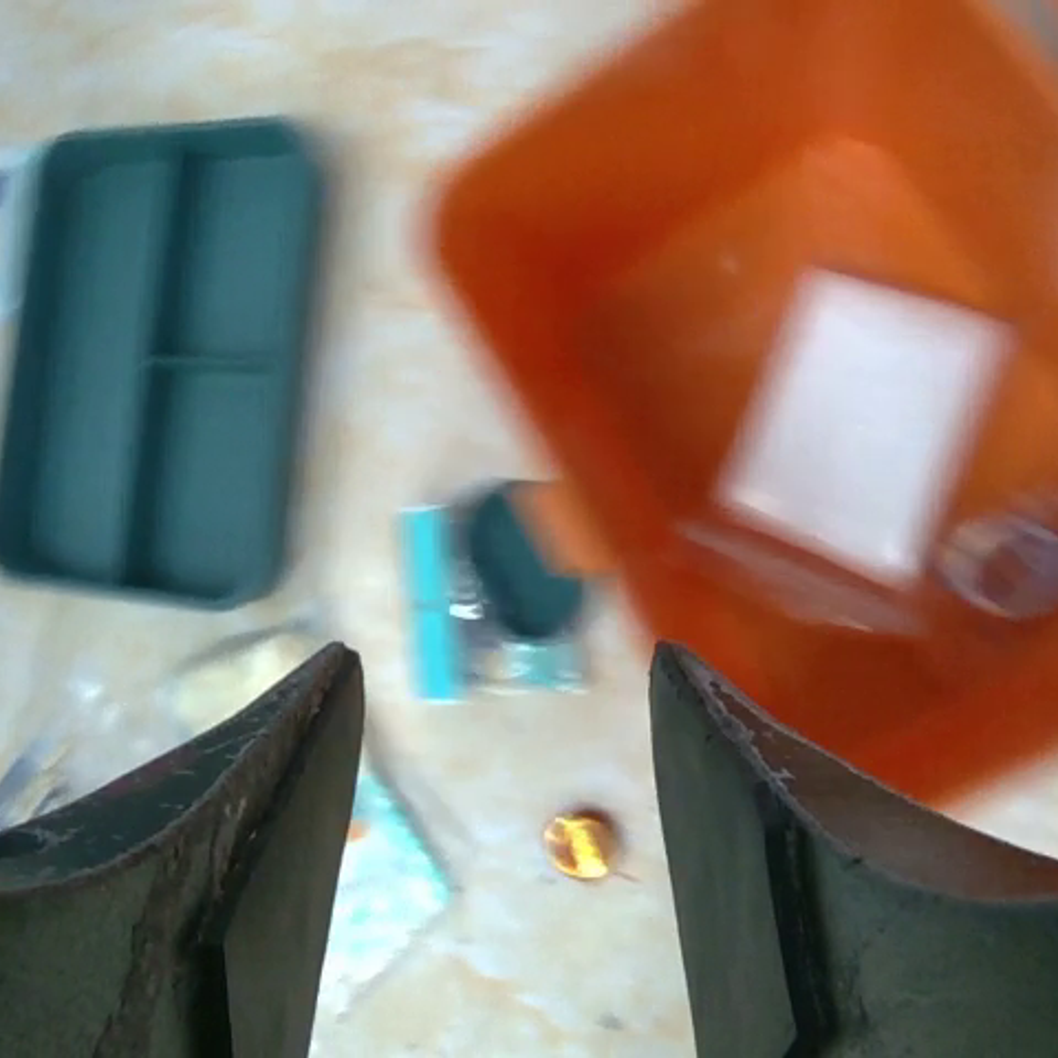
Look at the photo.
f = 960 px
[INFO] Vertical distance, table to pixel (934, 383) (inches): 1.0
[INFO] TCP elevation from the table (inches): 8.9
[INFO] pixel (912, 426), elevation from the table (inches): 1.0
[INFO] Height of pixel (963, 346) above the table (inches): 1.0
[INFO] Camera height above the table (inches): 14.5
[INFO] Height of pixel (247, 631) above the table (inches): 0.0
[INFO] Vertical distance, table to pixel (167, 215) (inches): 0.6
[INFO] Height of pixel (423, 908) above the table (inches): 0.0
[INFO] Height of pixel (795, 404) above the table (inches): 1.1
